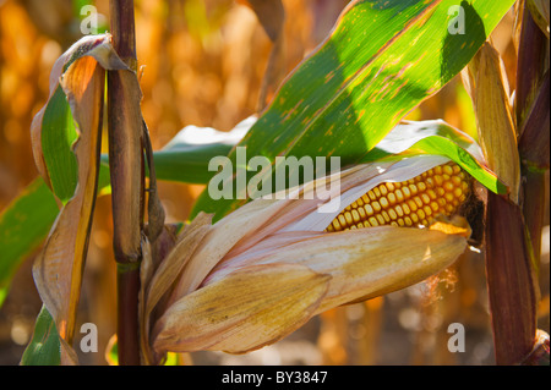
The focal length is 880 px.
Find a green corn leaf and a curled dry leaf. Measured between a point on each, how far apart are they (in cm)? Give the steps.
Green corn leaf: at (43, 342), depth ≈ 59.5 cm
Curled dry leaf: at (80, 206), depth ≈ 53.3 cm
Difference across the image ≈ 10.2 cm
Depth difference = 59.5 - 53.3 = 6.2 cm
Straight-line distance = √(difference across the image² + depth difference²) = √(10.2² + 6.2²) = 11.9 cm
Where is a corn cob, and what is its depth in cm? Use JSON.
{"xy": [408, 201], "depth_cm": 57.1}
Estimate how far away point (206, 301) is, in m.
0.543
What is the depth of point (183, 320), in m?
0.547
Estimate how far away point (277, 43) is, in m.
0.752
